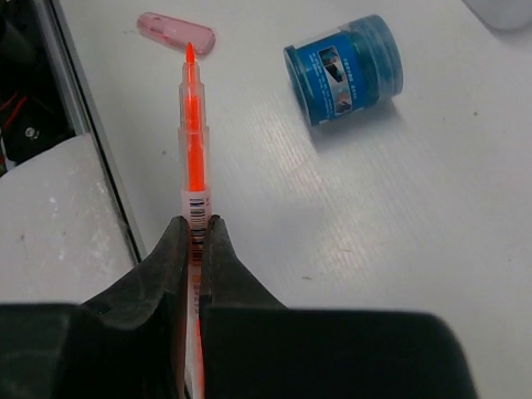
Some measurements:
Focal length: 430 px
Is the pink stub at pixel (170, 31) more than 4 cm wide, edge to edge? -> no
